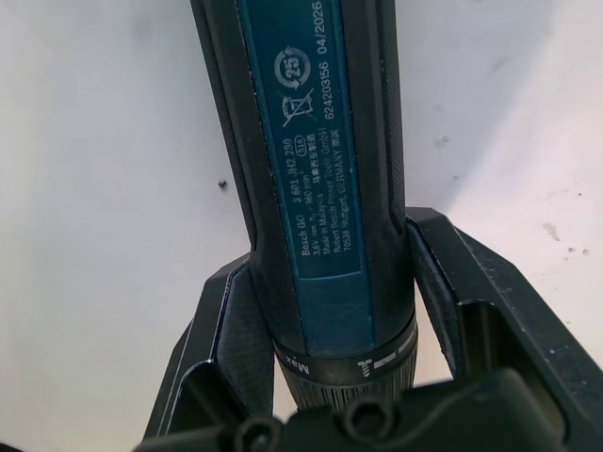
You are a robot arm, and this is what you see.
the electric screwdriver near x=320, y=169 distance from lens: 6.5 cm.
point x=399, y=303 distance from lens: 7.9 cm.
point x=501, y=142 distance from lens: 9.5 cm.
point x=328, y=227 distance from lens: 6.9 cm.
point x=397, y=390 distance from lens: 8.8 cm.
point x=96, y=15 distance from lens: 8.5 cm.
